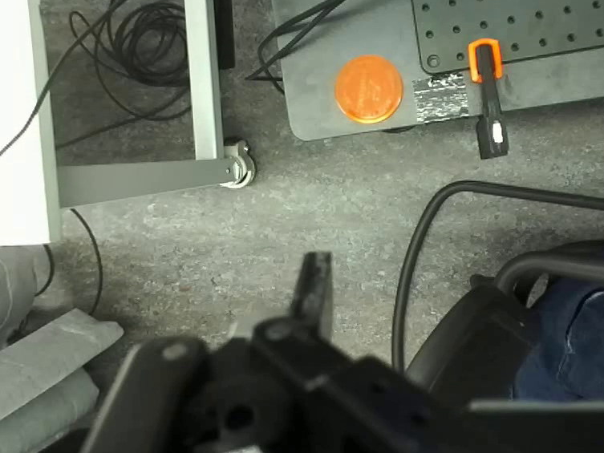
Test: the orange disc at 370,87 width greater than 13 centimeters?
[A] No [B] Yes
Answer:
A
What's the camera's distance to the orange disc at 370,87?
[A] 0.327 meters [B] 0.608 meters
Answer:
B
